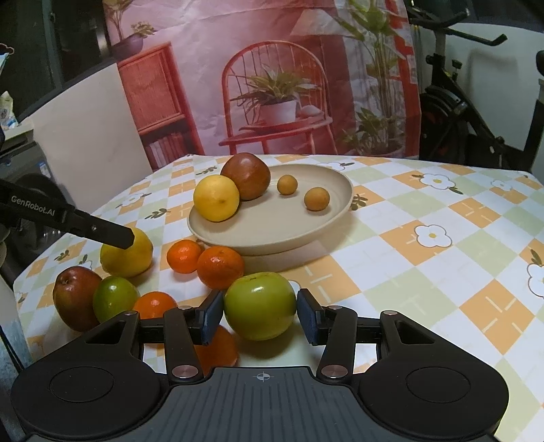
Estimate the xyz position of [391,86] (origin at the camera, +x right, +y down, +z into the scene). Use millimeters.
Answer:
(576, -666, 863)

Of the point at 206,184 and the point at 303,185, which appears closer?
the point at 206,184

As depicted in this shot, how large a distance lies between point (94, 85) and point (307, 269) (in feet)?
4.269

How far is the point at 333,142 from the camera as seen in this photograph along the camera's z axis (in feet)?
3.197

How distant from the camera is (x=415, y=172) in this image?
328 millimetres

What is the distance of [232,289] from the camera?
13.9 cm

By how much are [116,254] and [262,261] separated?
15.0cm

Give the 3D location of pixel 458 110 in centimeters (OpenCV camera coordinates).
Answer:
(87.3, -56.2, 75.4)

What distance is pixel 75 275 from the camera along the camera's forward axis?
0.189 meters

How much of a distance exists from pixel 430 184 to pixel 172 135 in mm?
824

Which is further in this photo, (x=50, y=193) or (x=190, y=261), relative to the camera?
(x=50, y=193)

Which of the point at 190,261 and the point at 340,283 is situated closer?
the point at 340,283

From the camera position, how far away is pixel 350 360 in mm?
62

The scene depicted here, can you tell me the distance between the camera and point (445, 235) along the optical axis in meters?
0.204

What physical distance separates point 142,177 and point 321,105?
0.899m

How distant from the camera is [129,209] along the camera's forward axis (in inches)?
17.27

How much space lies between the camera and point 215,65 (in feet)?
2.382

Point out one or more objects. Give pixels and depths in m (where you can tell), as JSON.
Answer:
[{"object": "tabletop", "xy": [425, 272], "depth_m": 0.176}, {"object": "green apple", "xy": [114, 299], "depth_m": 0.178}, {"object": "plate", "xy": [272, 238]}, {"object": "lemon", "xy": [216, 197], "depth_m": 0.281}, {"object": "red apple", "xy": [75, 298], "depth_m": 0.176}]
